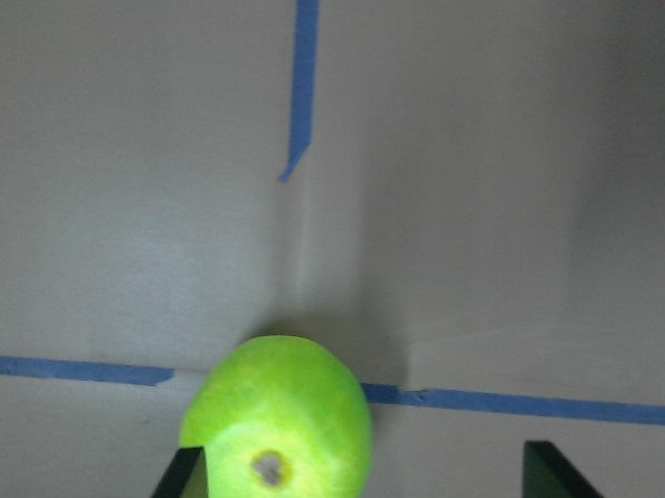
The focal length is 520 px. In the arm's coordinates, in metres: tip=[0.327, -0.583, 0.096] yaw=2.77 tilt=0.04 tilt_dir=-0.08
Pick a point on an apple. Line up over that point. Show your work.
Apple: at (279, 415)
Going straight down, the gripper lands at: (357, 397)
Gap right in the picture: about -0.029 m
Gap up in the picture: about 0.000 m
Picture right, in the arm's axes = (cos(yaw), sin(yaw)) = (cos(2.77), sin(2.77)) = (-0.932, 0.363)
Picture up, in the arm's axes = (-sin(yaw), cos(yaw)) = (-0.363, -0.932)
Move = gap right * picture right + gap up * picture up = -0.029 * (-0.932, 0.363) + 0.000 * (-0.363, -0.932) = (0.027, -0.011) m
Goal = tip + move = (0.327, -0.583) + (0.027, -0.011) = (0.354, -0.594) m
Length of the move = sqrt(0.027^2 + (-0.011)^2) = 0.029 m
Lined up already (within 0.02 m)? 0.029 >= 0.02, so no
